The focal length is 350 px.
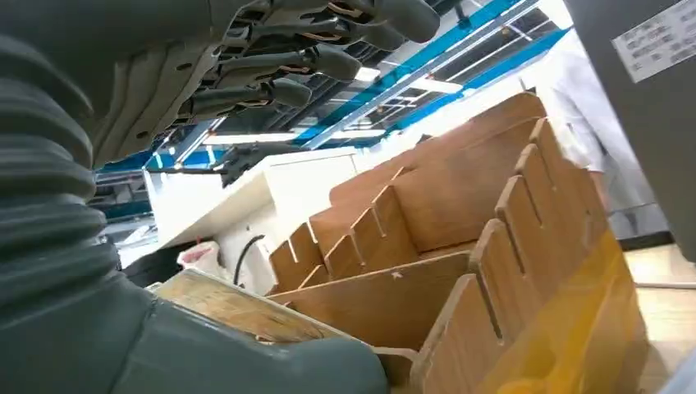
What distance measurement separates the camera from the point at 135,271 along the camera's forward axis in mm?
1029

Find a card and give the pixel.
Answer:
(239, 308)

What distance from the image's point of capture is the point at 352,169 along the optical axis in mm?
662
